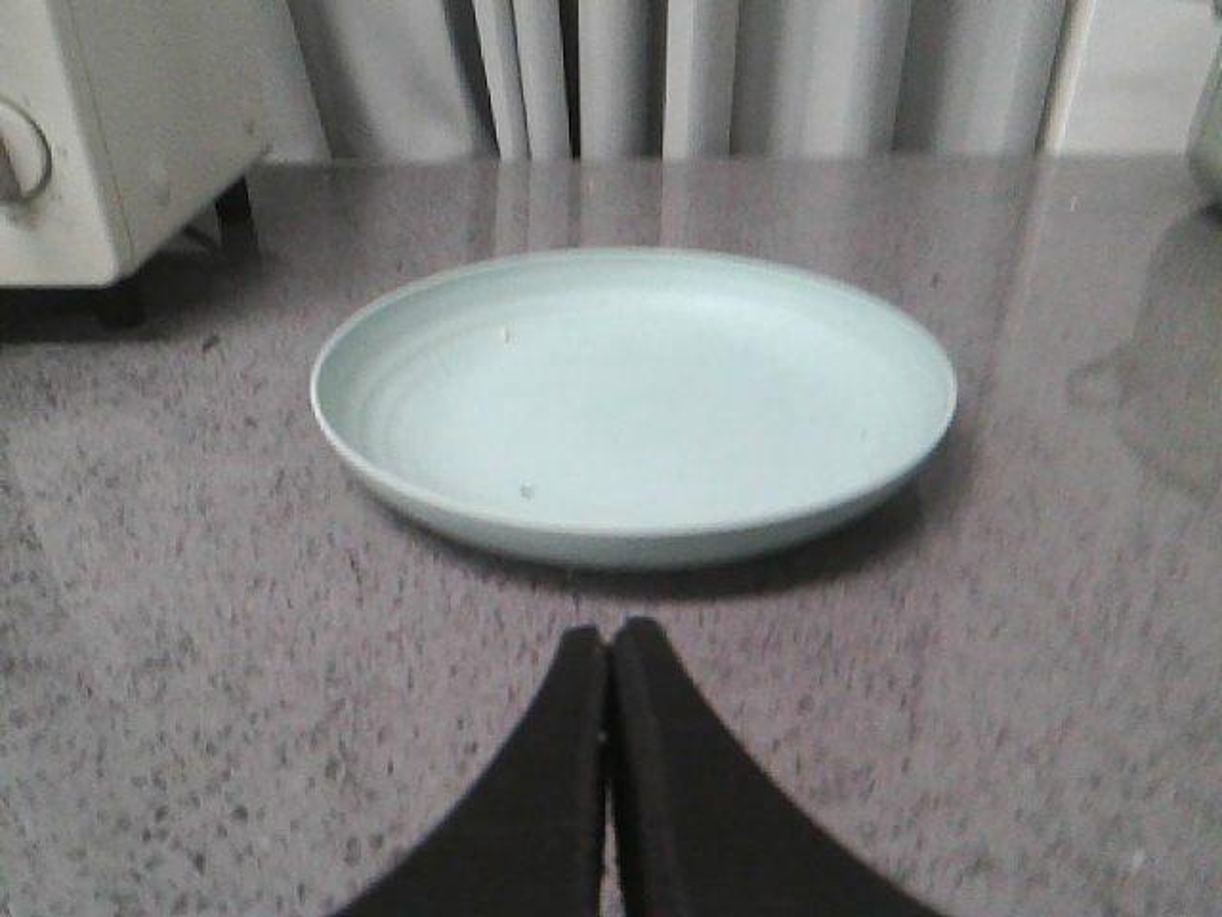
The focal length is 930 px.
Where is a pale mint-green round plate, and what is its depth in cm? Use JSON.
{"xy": [638, 409], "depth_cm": 31.7}
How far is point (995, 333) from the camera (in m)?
0.385
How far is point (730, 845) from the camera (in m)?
0.068
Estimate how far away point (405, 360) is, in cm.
33.5
